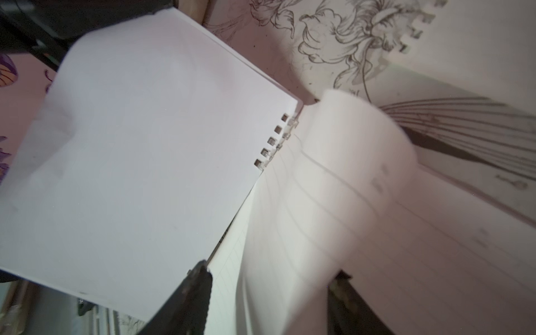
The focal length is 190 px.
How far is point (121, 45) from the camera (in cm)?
12.4
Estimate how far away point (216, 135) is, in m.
0.141
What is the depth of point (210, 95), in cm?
13.6
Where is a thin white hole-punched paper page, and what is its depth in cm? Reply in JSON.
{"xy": [131, 178], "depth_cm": 13.8}
